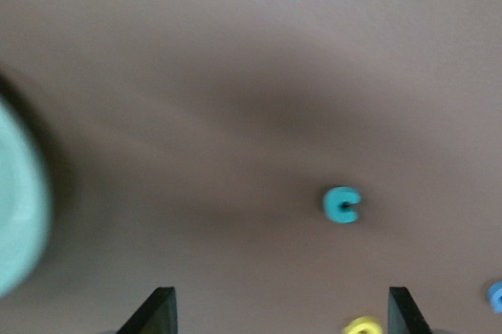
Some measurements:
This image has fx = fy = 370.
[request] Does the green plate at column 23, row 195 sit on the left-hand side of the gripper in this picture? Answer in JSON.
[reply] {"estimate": true}
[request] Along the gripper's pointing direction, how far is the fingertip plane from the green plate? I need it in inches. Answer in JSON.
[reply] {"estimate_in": 3.1}
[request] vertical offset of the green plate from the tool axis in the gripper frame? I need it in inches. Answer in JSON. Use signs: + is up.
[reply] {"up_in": 1.2}
